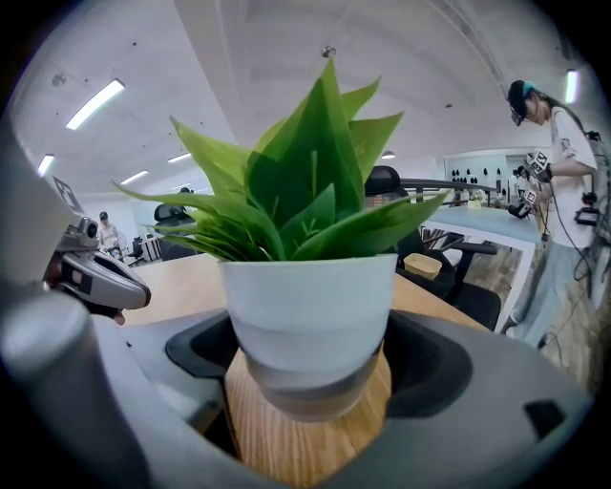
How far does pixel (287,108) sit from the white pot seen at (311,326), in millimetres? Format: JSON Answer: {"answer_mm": 4510}
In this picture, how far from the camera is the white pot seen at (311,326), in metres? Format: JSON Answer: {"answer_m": 0.042}
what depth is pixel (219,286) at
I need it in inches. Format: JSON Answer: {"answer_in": 11.6}
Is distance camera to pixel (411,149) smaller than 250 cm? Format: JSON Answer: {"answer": false}
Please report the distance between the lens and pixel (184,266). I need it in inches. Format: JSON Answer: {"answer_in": 17.2}
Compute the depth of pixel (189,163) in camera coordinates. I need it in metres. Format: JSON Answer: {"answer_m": 3.725}
